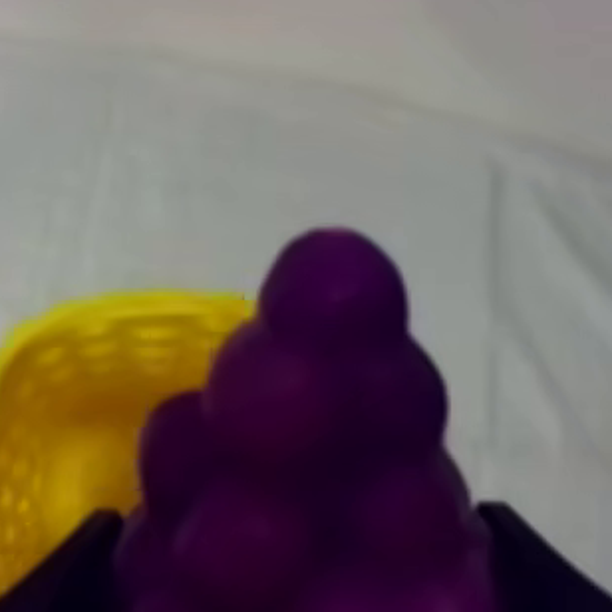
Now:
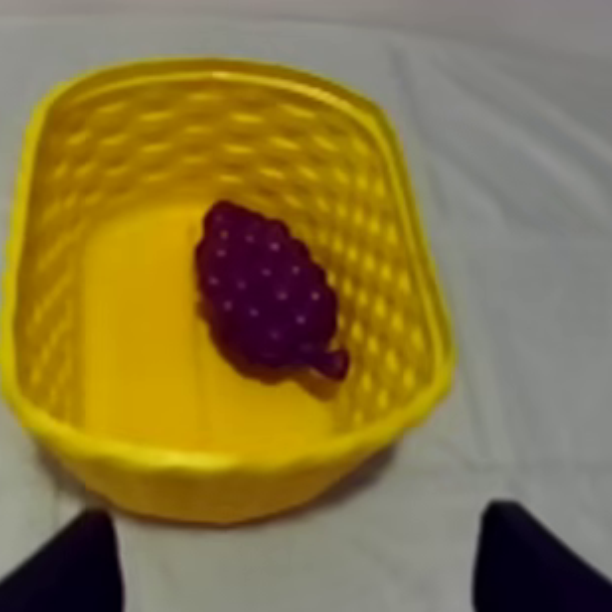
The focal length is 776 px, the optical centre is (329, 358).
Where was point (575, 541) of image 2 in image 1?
out of view
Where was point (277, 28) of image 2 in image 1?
[352, 107]
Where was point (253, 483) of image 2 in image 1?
out of view
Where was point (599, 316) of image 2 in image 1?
out of view
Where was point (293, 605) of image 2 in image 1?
out of view
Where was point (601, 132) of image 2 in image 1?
out of view
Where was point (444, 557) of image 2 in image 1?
out of view
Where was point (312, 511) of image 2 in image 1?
out of view
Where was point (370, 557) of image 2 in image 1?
out of view
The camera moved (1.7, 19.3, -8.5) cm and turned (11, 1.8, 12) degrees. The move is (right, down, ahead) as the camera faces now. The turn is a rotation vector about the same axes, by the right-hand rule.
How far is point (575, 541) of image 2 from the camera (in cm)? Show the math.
In image 1: out of view, so can't triangulate
Depth ≈ 39.3 cm
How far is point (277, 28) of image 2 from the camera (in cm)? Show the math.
In image 1: (352, 107)
Lens distortion: too large to triangulate
Depth ≈ 55.9 cm
